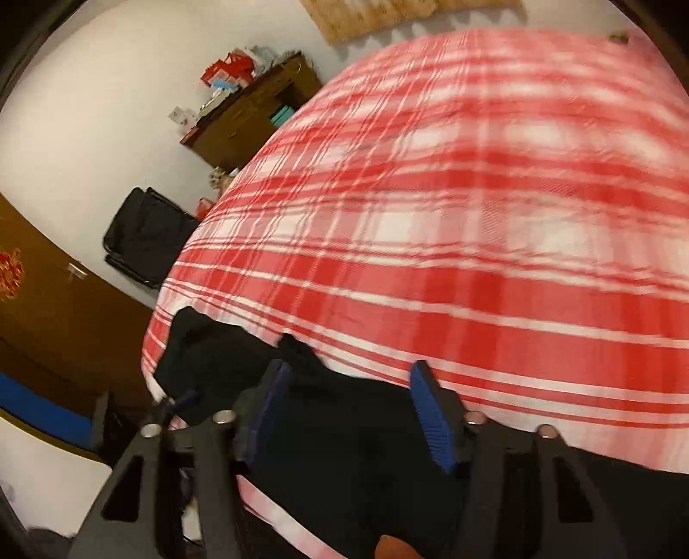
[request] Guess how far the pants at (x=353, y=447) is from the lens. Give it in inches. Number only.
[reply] 7.1
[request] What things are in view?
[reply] A bed with a red and white plaid cover, black clothing, a brown cabinet with items on top, a black bag-like object, a brown door and a gripper
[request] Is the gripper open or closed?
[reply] Open
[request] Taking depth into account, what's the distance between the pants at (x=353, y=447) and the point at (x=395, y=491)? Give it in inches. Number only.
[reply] 1.9
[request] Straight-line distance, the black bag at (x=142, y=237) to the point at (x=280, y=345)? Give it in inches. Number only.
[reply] 71.7
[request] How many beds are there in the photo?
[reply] One
